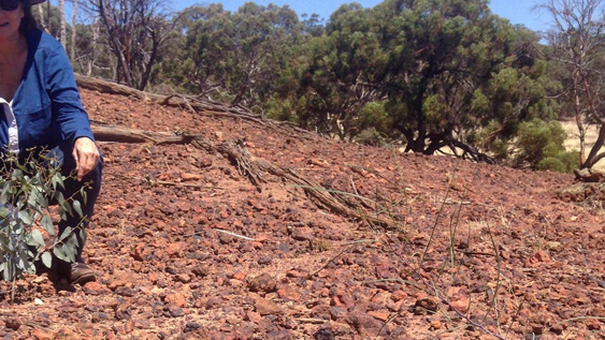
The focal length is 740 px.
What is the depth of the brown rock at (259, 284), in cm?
294.3
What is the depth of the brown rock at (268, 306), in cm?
272.7
